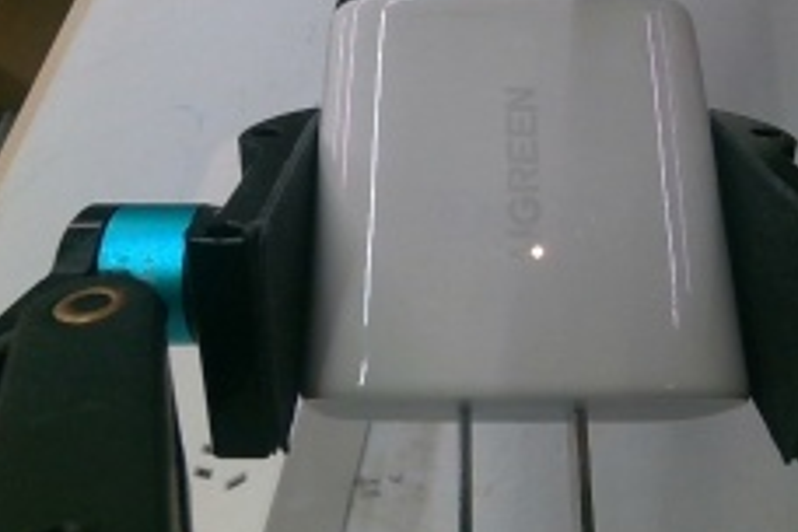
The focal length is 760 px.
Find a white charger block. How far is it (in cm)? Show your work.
Pixel: (526, 299)
Edge pixels: (320, 208), (719, 208)
Size in the image = 719 - 320 = 399 px
Actual size: about 4.8 cm
Distance from the camera = focal length * actual size / size in the image = 760 * 4.8 / 399 = 9.1 cm
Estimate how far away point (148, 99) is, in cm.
42.9
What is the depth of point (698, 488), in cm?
16.8
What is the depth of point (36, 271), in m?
0.40
